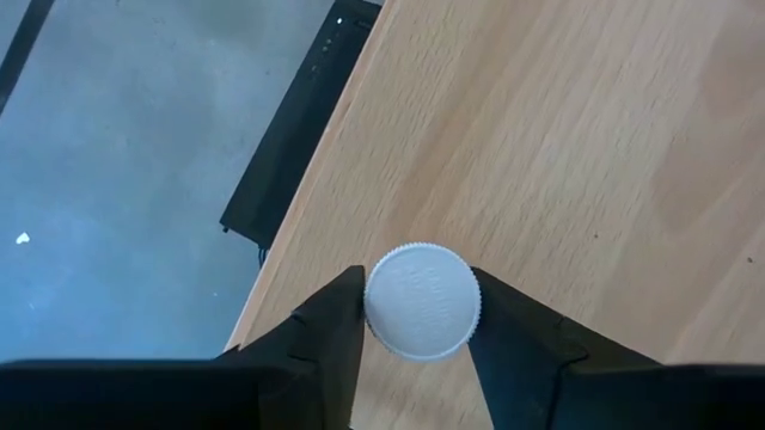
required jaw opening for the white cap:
1.0 inches.
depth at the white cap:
3.3 inches.
